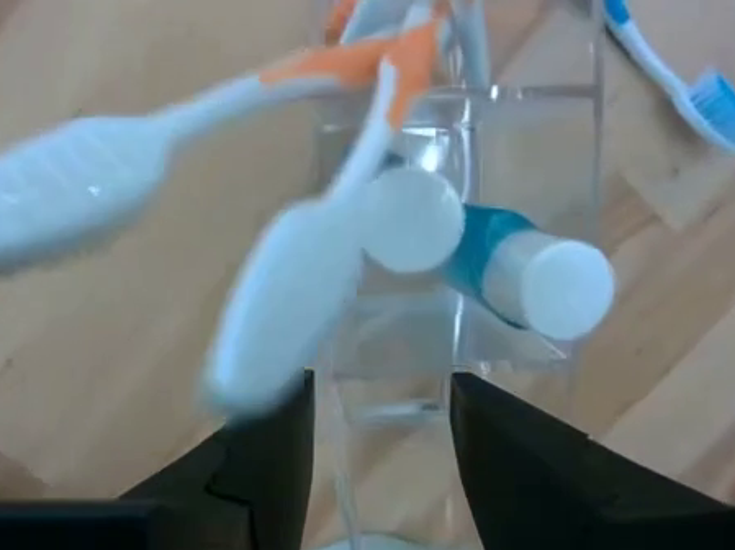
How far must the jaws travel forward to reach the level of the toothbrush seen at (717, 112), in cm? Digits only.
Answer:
10.4
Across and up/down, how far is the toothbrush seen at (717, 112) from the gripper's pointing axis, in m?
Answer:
0.127 to the right, then 0.054 up
